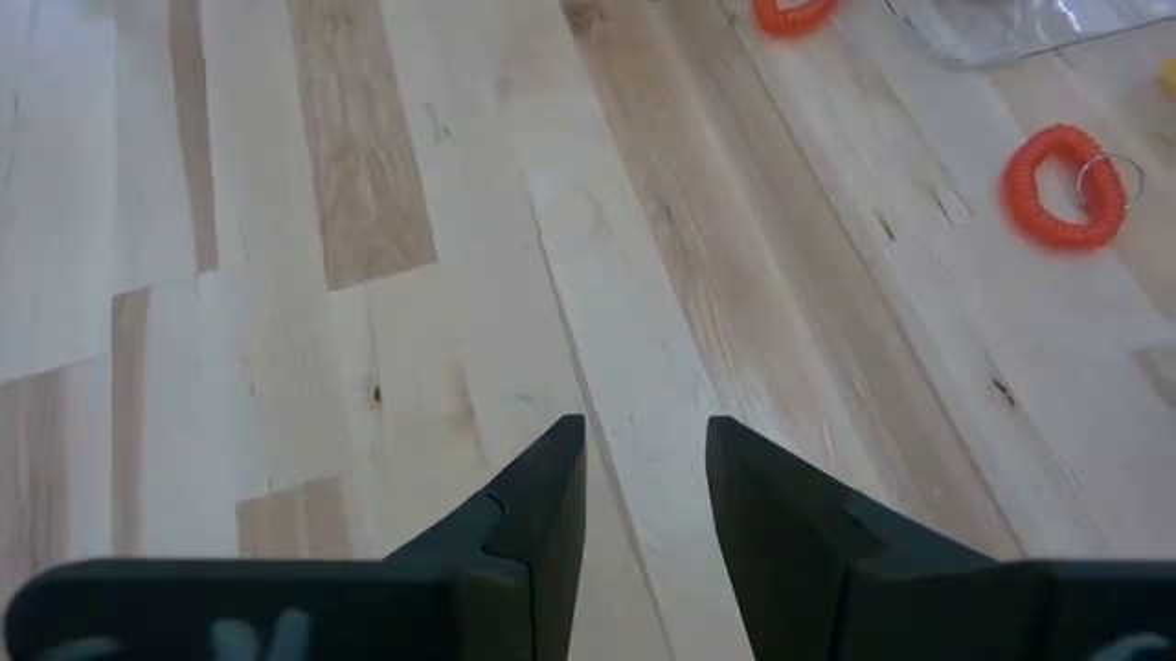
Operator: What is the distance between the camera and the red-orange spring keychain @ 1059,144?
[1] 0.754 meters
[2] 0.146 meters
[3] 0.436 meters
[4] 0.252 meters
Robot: 4
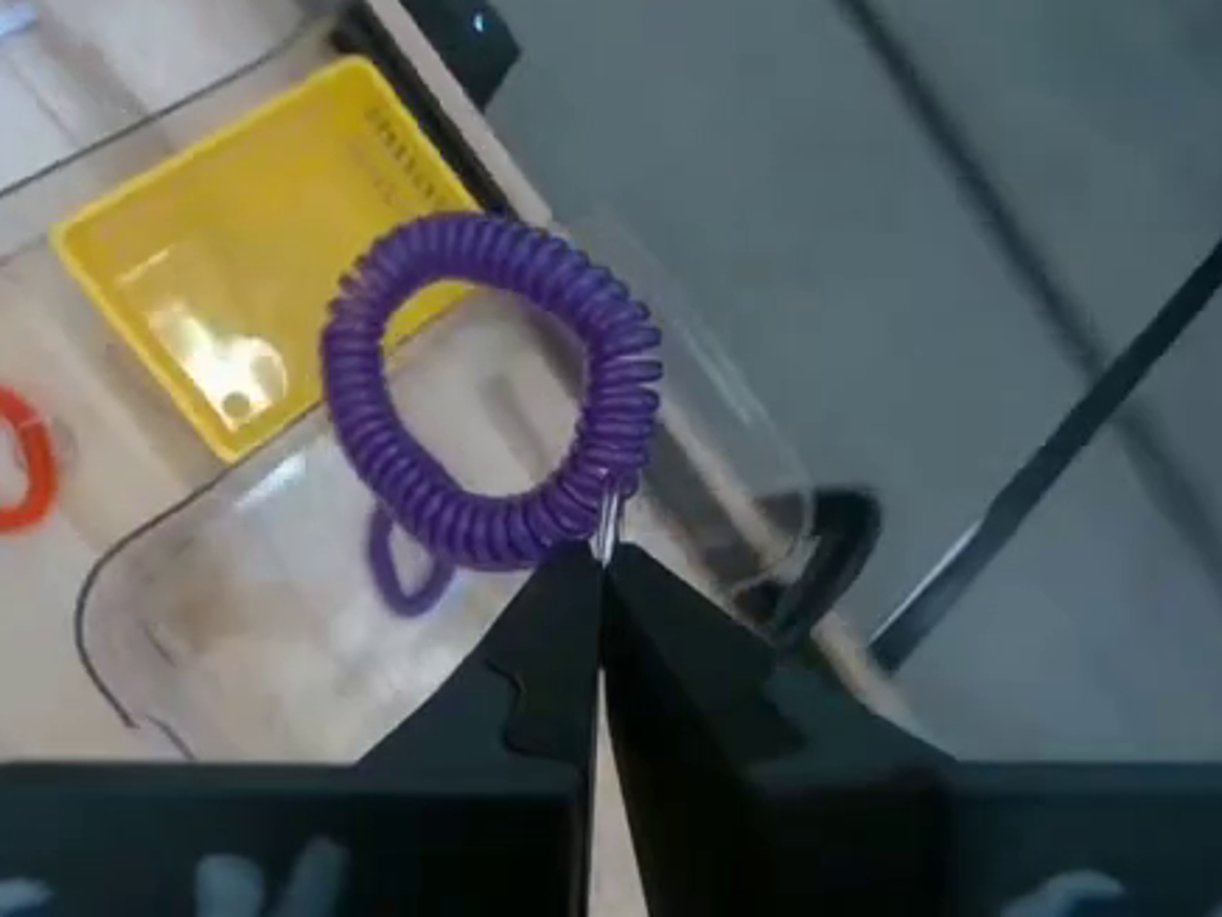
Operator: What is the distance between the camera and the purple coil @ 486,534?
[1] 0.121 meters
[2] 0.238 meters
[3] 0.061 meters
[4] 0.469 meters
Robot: 1
